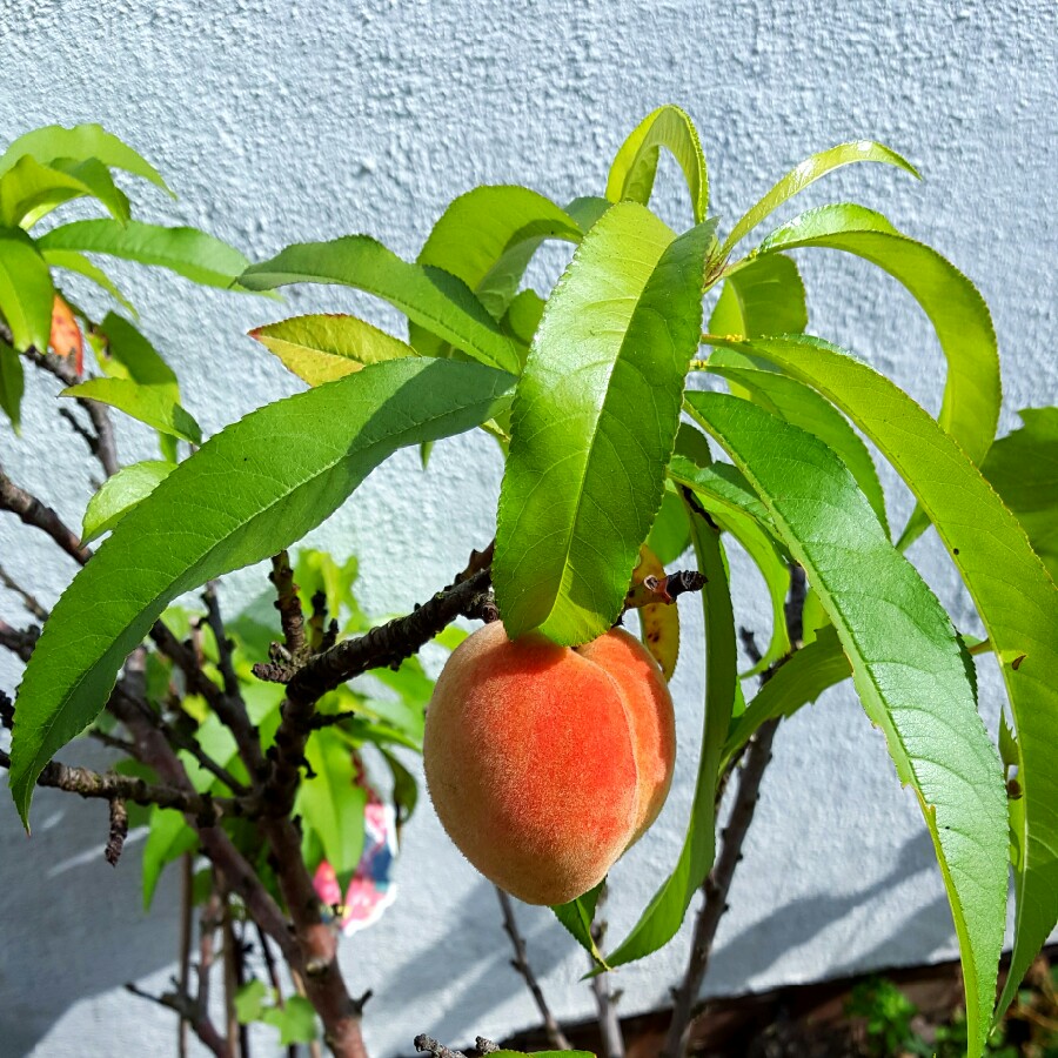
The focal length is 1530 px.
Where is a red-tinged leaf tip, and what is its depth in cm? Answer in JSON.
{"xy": [66, 334], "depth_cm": 46.3}
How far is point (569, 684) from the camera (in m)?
0.333
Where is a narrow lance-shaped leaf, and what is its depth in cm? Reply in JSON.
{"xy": [229, 526], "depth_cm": 31.6}
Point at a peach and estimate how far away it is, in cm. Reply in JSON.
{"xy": [548, 757], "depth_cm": 32.7}
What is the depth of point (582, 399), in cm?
30.0
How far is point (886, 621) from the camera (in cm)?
30.8
